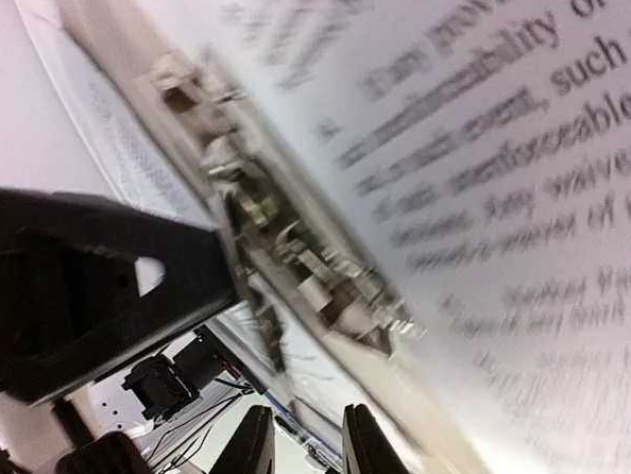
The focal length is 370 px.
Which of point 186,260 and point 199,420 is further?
point 199,420

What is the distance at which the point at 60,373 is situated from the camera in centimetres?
7.4

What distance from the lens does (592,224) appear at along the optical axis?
2.8cm

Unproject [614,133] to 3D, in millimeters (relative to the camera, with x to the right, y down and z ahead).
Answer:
(24, -8, 21)

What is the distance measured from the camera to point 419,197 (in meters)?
0.044

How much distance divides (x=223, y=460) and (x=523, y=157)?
76 millimetres

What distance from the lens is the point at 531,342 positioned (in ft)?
0.143

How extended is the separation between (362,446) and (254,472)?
25 millimetres

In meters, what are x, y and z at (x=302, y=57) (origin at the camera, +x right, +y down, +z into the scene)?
(-0.002, -0.022, 0.042)

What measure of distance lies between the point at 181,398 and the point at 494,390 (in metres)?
0.463

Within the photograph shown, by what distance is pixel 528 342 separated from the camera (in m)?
0.044

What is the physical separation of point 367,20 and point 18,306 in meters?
0.108

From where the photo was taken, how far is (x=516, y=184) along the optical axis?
0.032 m

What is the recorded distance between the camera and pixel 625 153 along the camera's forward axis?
2.2cm

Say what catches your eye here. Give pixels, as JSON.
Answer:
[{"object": "metal clip", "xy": [299, 255]}]

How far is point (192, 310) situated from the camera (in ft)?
0.249

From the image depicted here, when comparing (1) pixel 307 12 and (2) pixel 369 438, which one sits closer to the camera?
(1) pixel 307 12

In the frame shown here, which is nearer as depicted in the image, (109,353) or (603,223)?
(603,223)
